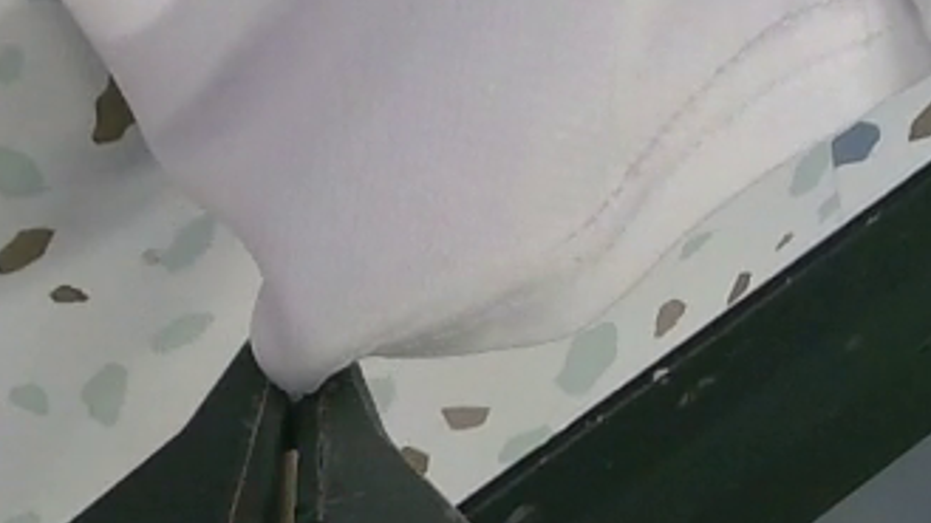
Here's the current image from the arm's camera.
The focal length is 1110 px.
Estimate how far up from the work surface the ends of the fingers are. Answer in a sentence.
The tips are 4.0 cm up.
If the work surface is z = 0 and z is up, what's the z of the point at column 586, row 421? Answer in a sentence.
It's 0.0 cm up.
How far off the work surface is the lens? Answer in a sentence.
It's 14.3 cm up.
